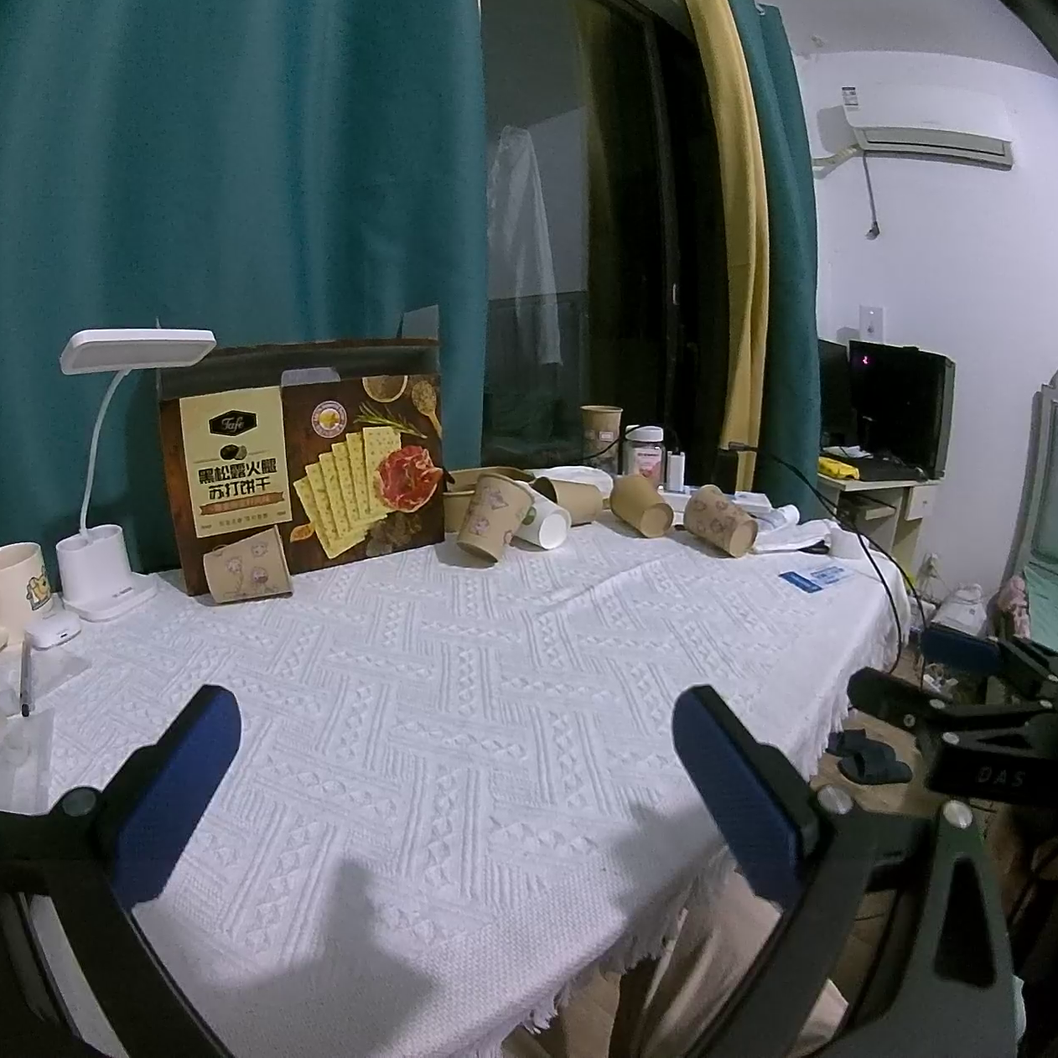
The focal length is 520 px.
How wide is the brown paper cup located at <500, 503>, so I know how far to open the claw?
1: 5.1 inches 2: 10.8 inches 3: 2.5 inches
3
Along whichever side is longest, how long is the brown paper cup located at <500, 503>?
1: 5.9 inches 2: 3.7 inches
2
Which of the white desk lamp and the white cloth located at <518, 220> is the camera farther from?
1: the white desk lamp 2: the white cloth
2
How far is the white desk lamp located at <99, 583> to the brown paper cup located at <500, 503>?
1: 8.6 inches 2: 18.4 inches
2
